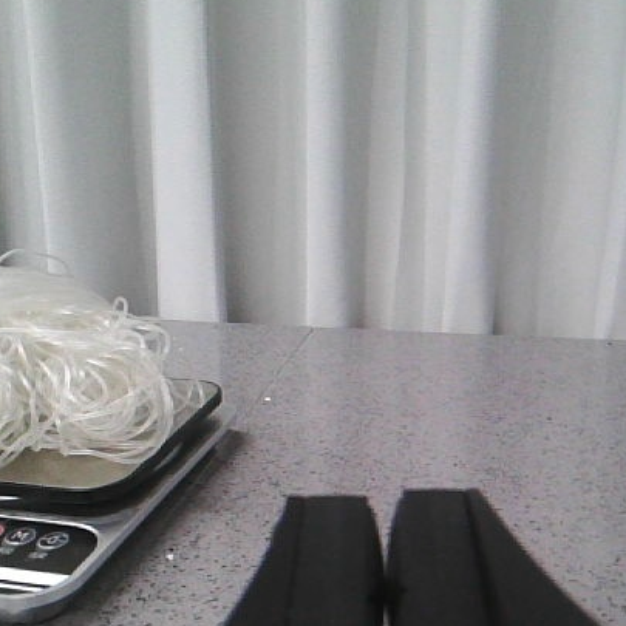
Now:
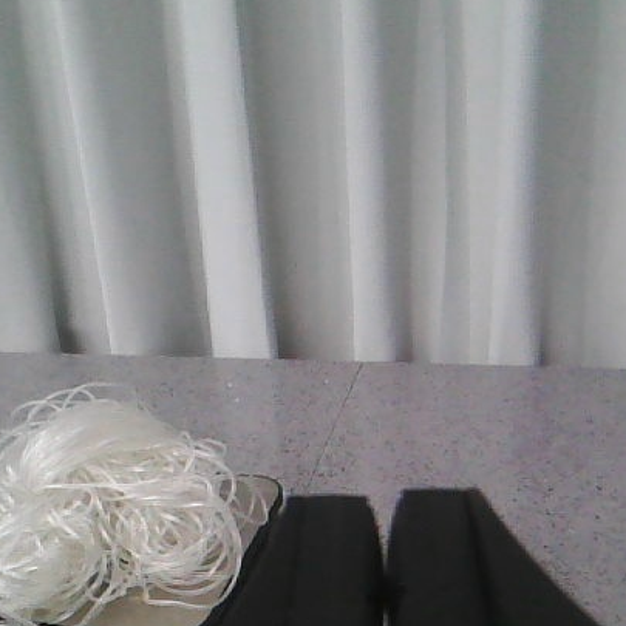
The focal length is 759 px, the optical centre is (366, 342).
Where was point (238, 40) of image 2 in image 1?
out of view
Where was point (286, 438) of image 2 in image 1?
[230, 376]
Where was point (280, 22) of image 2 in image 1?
out of view
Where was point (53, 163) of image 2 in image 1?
[6, 112]
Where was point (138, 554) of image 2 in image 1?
[58, 404]
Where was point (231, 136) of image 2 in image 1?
[191, 87]
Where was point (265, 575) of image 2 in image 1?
on the gripper
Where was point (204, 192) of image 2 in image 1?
[160, 145]
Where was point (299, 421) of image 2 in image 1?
[244, 365]
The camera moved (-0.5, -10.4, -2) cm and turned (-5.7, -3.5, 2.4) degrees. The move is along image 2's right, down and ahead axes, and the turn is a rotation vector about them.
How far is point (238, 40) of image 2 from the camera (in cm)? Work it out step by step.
Match in image 1: out of view, so can't triangulate
Depth ~ 65.2 cm
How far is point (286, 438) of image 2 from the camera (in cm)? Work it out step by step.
Match in image 1: (230, 376)
Lens distortion: small
Corrected for the turn = (230, 376) rotated by (5.7, 3.5, -2.4) degrees = (277, 305)
Parallax in y = 305 - 438 = -133 px
Pixels from centre = 305 - 342 = -37 px
Depth = (focal length * move down - pixels from centre * move ahead) / parallax = (759 * (-10.4) - (-37) * (-2)) / (-133) = (-7893.6 - 74) / (-133) = -7967.6 / (-133) = 59.9 cm
